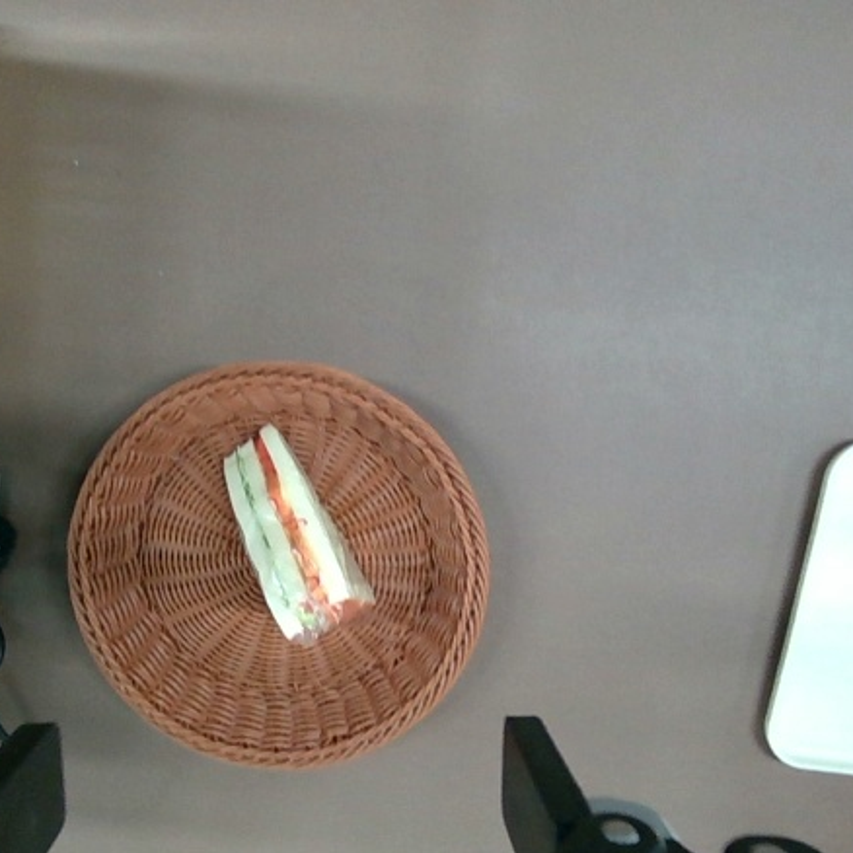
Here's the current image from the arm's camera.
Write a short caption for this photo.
A wrapped sandwich rests in a round woven basket on a grey surface.
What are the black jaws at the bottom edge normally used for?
Gripping and picking up objects
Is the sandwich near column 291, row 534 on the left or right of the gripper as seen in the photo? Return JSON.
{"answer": "left"}
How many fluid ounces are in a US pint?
There are 16 US fluid ounces in a US pint.
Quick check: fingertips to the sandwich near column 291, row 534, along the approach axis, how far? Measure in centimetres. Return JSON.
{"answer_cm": 31.2}
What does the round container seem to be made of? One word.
Wicker
